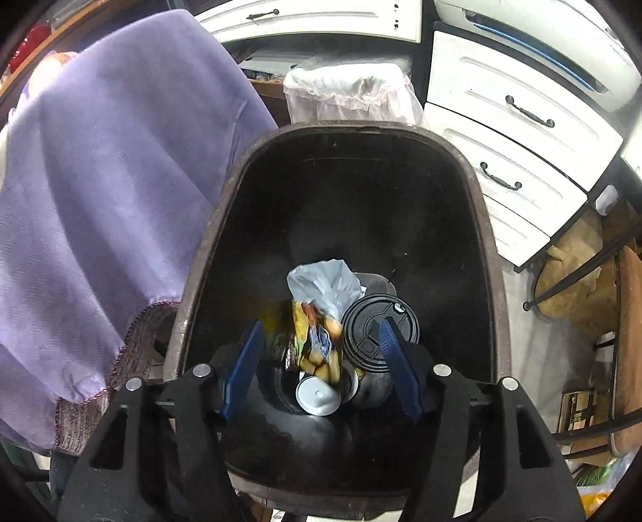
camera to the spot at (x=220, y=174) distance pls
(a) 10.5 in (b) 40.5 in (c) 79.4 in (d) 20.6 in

a

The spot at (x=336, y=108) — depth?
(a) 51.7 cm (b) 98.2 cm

a

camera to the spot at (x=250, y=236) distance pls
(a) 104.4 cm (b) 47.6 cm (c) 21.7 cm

c

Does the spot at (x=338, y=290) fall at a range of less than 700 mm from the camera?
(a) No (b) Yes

b

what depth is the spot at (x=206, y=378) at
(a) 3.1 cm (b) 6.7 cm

b

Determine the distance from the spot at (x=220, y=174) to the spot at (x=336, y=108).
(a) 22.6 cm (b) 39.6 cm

b

